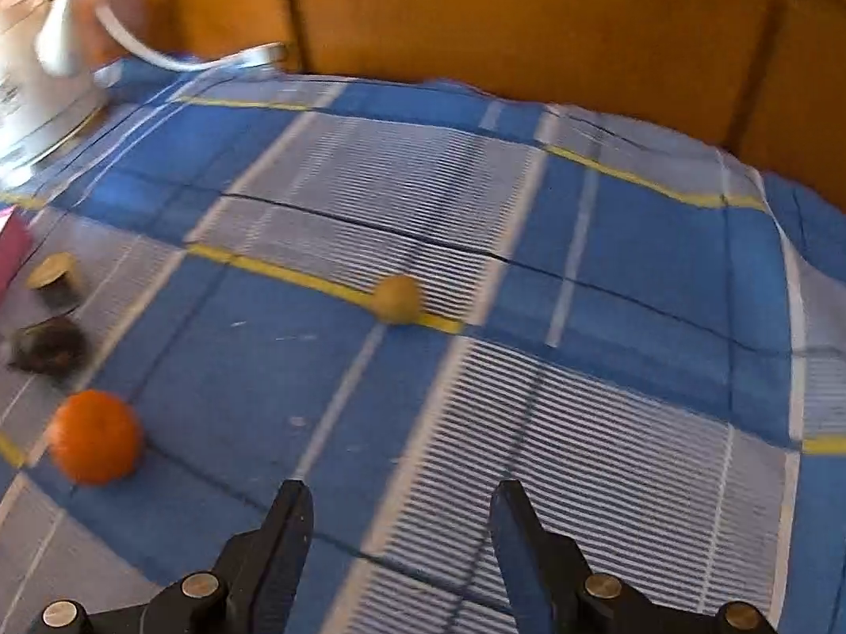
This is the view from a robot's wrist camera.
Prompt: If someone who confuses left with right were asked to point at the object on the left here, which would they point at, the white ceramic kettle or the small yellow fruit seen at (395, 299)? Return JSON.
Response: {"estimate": "the small yellow fruit"}

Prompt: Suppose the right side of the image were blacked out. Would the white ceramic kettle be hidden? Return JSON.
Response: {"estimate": "no"}

